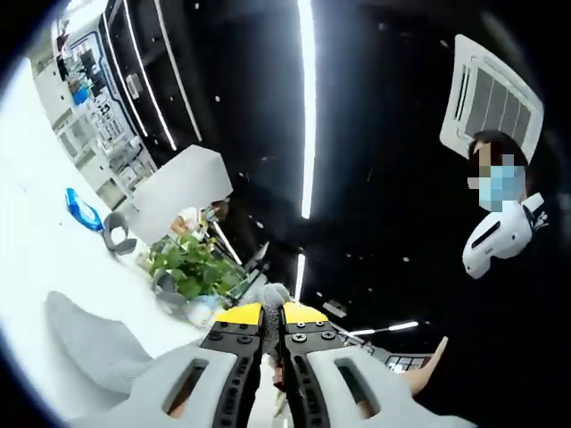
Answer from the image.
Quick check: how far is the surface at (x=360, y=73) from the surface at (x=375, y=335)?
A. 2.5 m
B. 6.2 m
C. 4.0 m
B. 6.2 m
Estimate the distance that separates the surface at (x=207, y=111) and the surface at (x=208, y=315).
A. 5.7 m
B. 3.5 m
B. 3.5 m
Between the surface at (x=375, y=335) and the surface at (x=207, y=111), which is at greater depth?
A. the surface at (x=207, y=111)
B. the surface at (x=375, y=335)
B. the surface at (x=375, y=335)
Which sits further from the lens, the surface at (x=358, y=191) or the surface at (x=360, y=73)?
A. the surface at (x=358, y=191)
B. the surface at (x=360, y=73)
A. the surface at (x=358, y=191)
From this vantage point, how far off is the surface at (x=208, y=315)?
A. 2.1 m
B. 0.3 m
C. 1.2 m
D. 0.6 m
D. 0.6 m
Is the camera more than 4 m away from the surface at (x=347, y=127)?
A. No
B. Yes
A. No
